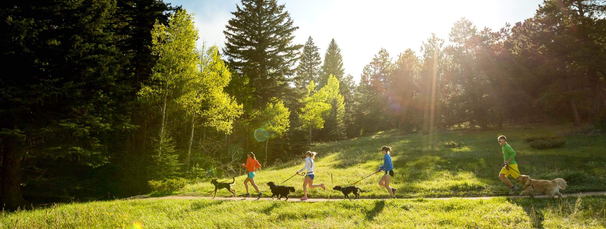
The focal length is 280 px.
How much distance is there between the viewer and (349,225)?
23.5 feet

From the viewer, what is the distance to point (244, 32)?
2981cm

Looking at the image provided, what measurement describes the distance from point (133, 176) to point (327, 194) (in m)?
13.5

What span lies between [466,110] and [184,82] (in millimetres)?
31739

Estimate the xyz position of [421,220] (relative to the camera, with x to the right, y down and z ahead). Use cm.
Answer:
(312, 280, 727)

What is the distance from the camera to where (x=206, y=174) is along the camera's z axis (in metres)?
21.1

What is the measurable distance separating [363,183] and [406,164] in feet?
19.2

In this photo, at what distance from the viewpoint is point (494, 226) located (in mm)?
6527

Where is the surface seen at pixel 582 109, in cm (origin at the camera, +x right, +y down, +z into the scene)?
(2815, -46, 2767)

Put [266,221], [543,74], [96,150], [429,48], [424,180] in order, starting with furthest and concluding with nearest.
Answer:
1. [429,48]
2. [543,74]
3. [96,150]
4. [424,180]
5. [266,221]

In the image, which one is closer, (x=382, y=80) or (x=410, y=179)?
(x=410, y=179)

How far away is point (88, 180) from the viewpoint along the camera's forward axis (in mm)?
17953

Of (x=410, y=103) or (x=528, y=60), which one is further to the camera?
(x=410, y=103)

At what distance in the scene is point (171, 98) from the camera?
61.9ft

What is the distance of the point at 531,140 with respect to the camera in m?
21.5

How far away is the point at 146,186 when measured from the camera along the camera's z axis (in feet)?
55.3

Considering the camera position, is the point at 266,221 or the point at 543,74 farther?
the point at 543,74

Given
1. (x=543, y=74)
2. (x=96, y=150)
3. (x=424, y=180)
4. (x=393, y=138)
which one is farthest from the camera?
(x=393, y=138)

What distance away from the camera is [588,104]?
2533cm

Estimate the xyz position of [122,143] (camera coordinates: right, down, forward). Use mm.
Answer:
(-12809, 2092, 19500)

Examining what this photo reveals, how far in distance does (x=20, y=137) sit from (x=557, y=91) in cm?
4047

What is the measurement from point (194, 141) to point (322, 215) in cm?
2021

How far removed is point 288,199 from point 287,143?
66.7 feet
